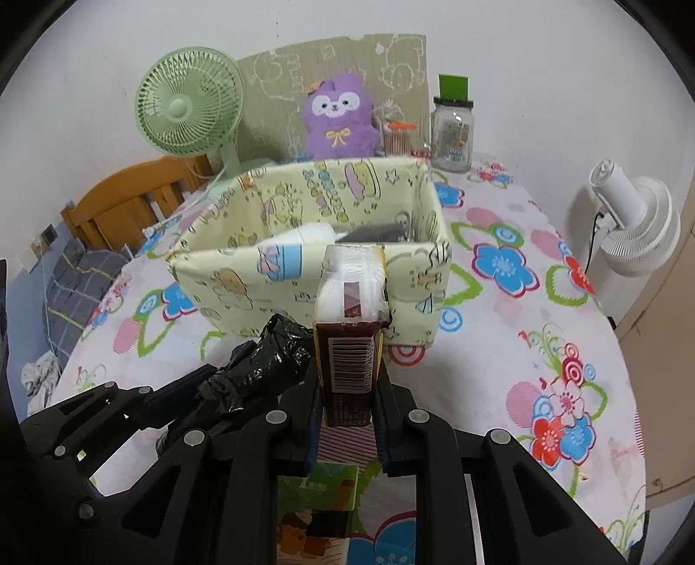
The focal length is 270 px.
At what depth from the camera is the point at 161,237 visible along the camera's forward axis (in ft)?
1.335

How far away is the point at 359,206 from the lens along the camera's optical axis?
10.62 inches

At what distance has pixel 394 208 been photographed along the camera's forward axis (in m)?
0.264

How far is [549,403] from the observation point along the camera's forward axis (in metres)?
0.150

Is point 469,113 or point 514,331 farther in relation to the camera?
point 469,113

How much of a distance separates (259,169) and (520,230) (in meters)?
0.331

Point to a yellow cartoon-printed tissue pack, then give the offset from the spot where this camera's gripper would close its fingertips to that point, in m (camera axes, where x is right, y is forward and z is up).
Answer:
(352,313), offset (0.001, -0.053, 0.032)

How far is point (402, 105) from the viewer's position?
17.77 inches

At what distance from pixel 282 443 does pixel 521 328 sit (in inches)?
8.62

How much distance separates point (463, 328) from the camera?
0.686 ft

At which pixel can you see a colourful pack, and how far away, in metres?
[317,509], 0.113 metres

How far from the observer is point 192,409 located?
11.5 cm

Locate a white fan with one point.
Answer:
[630, 226]

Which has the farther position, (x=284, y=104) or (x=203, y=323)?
(x=284, y=104)

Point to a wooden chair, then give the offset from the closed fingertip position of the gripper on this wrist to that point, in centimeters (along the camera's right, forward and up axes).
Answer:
[130, 196], offset (-70.7, 49.2, 37.1)

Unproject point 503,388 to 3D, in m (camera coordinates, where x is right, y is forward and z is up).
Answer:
(0.119, 0.168, -0.068)

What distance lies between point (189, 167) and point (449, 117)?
2.010 ft

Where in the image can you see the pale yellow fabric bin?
(243, 287)

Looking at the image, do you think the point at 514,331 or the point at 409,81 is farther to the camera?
the point at 409,81

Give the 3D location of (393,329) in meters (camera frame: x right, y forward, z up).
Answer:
(0.033, 0.185, -0.022)

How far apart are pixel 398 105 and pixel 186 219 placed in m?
0.492

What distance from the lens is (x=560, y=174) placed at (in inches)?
18.41
